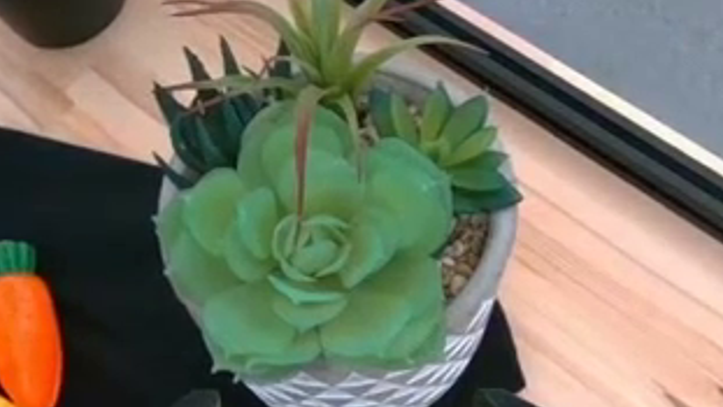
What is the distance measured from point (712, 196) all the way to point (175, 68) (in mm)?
318

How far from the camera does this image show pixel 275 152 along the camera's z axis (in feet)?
0.818

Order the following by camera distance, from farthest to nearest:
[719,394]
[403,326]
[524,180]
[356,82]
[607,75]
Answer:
[607,75] → [524,180] → [719,394] → [356,82] → [403,326]

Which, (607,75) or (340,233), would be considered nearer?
(340,233)

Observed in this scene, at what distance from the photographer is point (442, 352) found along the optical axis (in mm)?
250

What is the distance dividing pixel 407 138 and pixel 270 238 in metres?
0.061

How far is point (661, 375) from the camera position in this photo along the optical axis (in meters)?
0.382

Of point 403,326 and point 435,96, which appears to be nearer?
point 403,326

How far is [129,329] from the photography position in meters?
0.385

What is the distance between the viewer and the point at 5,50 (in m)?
0.493

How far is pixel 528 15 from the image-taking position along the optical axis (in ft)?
5.222

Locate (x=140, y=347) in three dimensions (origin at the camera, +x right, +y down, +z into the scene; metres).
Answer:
(-0.116, 0.075, 0.381)

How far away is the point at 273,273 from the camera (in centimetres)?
24.3

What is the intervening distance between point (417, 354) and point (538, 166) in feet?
0.741

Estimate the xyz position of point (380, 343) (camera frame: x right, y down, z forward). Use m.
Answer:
(0.005, 0.045, 0.239)

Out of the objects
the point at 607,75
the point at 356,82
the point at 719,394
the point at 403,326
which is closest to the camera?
the point at 403,326

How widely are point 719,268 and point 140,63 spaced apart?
35.6cm

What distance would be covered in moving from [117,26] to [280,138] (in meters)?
0.297

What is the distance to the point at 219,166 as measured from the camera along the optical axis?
0.849 ft

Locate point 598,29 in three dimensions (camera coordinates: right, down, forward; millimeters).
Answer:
(454, -332, 1563)

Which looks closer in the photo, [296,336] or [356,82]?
[296,336]

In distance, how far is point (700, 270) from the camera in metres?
0.409

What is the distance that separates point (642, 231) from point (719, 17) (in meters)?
1.304
